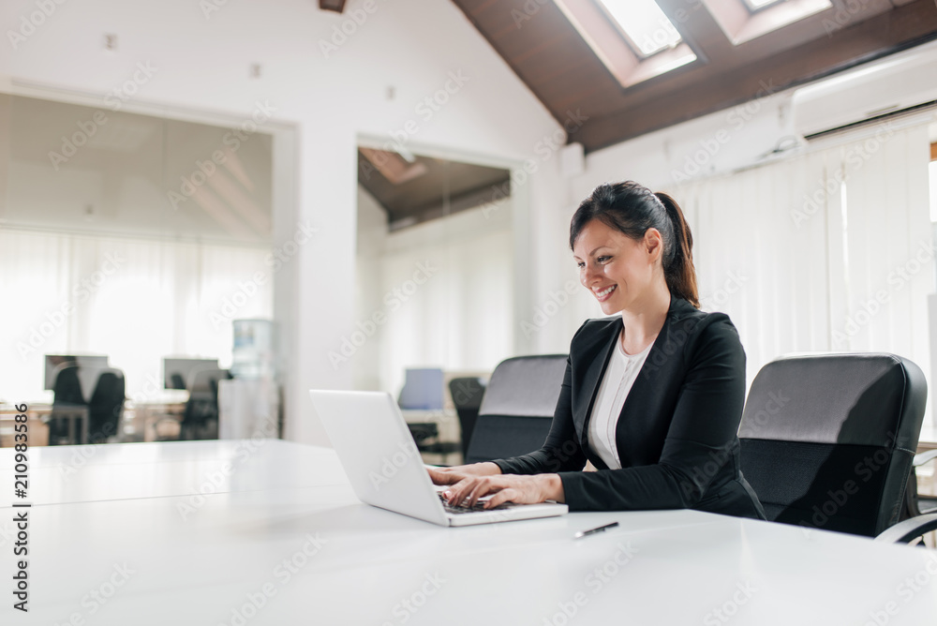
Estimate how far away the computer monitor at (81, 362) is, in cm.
432.8
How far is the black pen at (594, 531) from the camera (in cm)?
104.7
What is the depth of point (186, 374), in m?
4.590
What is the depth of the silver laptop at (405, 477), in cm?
118.5
